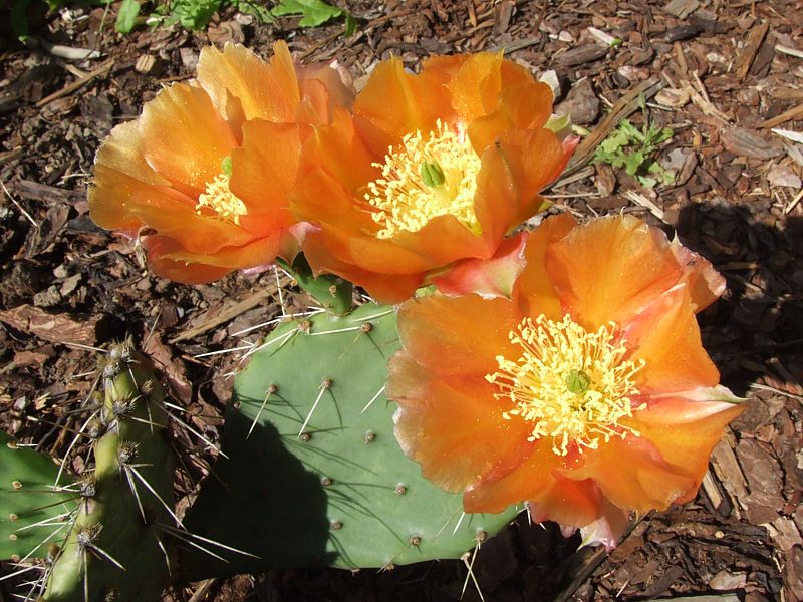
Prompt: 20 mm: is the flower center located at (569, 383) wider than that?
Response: Yes.

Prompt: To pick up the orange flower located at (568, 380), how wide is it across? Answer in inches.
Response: My estimate is 3.2 in.

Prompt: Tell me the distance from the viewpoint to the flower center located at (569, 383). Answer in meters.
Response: Estimated at 0.281 m.

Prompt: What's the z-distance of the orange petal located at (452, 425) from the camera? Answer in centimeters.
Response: Maybe 26.2 cm.

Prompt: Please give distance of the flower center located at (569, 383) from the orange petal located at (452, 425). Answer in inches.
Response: About 1.4 in.

